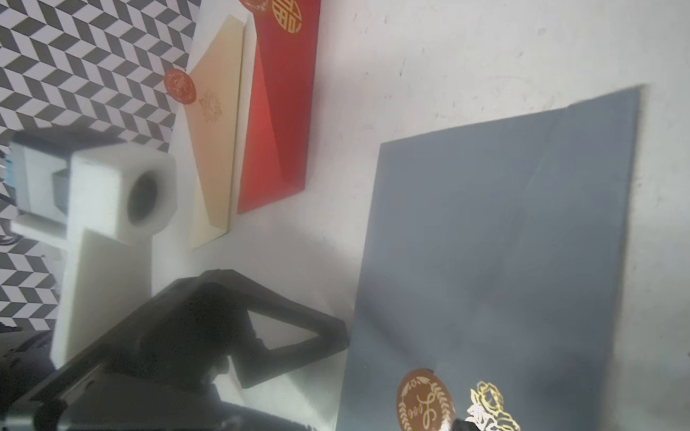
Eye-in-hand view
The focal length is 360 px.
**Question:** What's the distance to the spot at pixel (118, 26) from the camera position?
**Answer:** 53.4 centimeters

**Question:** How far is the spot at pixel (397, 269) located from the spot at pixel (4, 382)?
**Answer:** 18.4 centimeters

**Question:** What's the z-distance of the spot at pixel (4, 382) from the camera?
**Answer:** 14.9 centimeters

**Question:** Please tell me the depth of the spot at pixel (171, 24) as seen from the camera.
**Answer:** 57.6 centimeters

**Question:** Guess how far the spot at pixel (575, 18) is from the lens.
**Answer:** 12.5 centimeters

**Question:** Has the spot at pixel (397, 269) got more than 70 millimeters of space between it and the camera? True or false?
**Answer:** True

